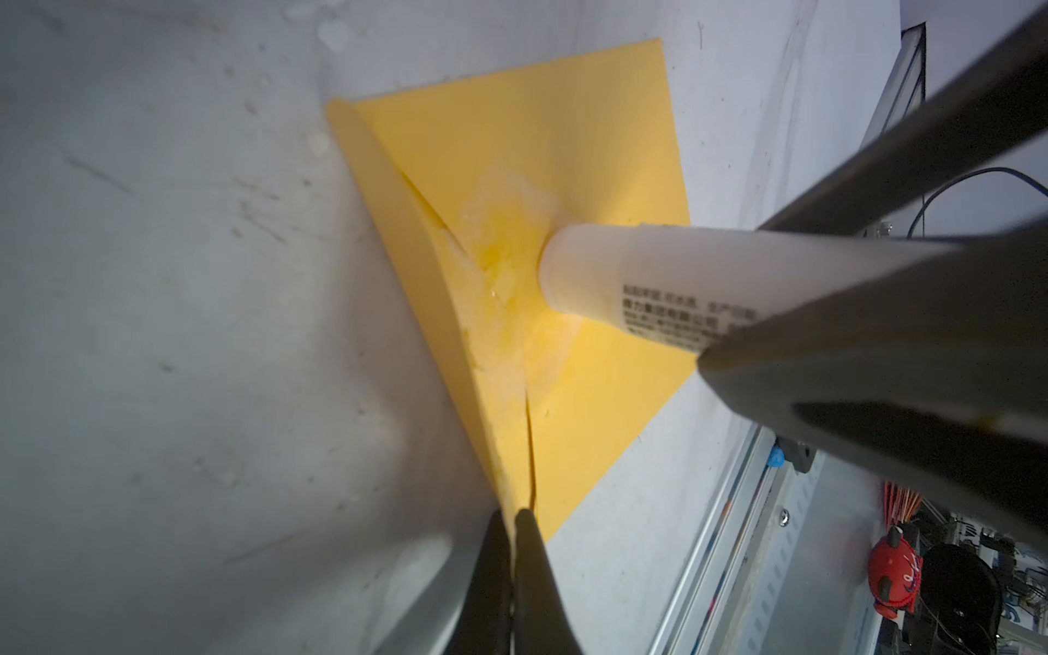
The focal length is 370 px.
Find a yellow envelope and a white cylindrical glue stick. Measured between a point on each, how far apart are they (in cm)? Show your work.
Yellow envelope: pixel (489, 160), depth ~ 8.3 cm
White cylindrical glue stick: pixel (678, 285), depth ~ 7.3 cm
Difference in the image plane ~ 4.7 cm
Depth difference = 8.3 - 7.3 = 1.0 cm
Straight-line distance = sqrt(difference in the image plane**2 + depth difference**2) = sqrt(4.7**2 + 1.0**2) = 4.8 cm
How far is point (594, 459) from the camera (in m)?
0.117
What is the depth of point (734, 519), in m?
0.194
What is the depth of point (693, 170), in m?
0.137
